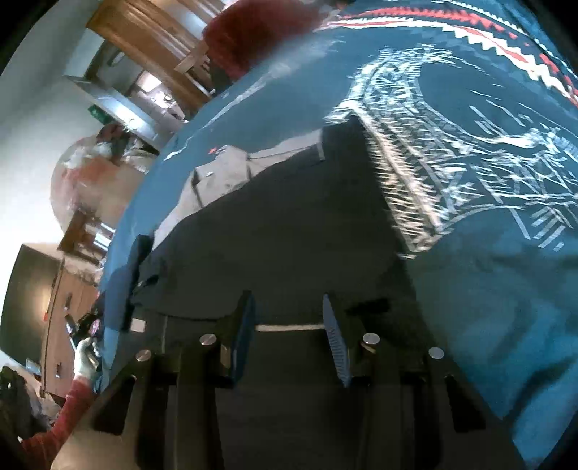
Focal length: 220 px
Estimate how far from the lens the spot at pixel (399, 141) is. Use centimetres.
16.8 centimetres.
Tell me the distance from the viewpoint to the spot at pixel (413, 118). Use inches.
6.5 inches.
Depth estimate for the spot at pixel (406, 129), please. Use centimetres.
16.6 centimetres.
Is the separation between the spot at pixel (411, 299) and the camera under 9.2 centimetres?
No.
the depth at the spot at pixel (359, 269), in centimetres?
14.6 centimetres.
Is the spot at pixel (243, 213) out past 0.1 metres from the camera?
Yes.
